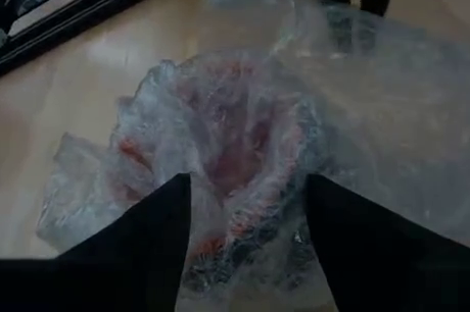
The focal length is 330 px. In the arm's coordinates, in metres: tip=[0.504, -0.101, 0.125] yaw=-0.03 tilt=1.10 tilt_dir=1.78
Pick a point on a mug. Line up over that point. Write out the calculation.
Mug: at (237, 165)
Going straight down, the gripper lands at: (245, 189)
Gap right in the image ~ -0.004 m
Gap up in the image ~ 0.014 m
Image right, in the arm's axes = (cos(yaw), sin(yaw)) = (cos(-0.03), sin(-0.03)) = (1.000, -0.030)
Image up, in the arm's axes = (-sin(yaw), cos(yaw)) = (0.030, 1.000)
Move = gap right * image right + gap up * image up = -0.004 * (1.000, -0.030) + 0.014 * (0.030, 1.000) = (-0.004, 0.014) m
Goal = tip + move = (0.504, -0.101) + (-0.004, 0.014) = (0.500, -0.087) m
Length of the move = sqrt((-0.004)**2 + 0.014**2) = 0.015 m
Lined up to begin with (within 0.02 m)? 0.015 < 0.02, so yes
